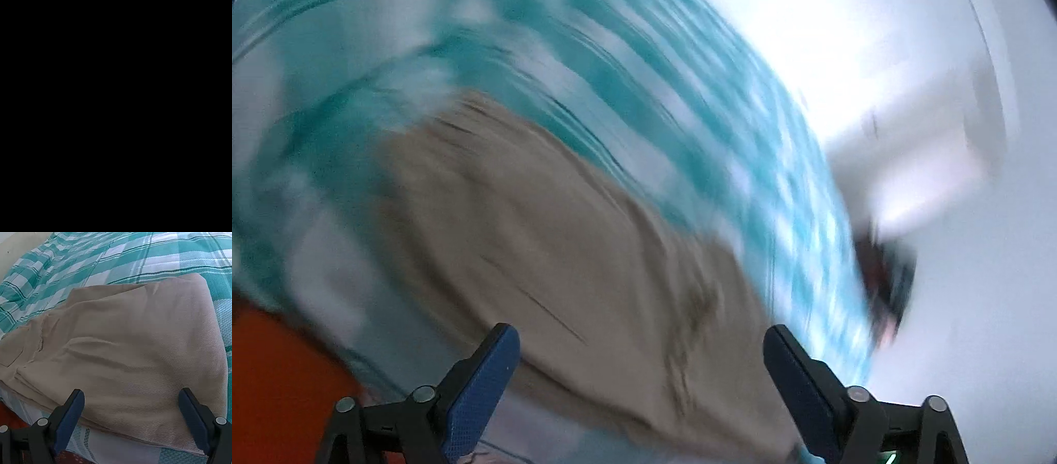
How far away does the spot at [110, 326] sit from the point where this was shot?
approx. 7.3 inches

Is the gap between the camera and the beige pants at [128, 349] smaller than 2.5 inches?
nope

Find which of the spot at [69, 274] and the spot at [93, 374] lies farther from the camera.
the spot at [69, 274]

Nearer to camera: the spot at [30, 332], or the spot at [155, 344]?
the spot at [155, 344]

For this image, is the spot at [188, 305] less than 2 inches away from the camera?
nope

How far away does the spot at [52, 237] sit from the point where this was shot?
approx. 42.6 inches

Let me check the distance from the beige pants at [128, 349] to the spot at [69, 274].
approx. 18.8 inches

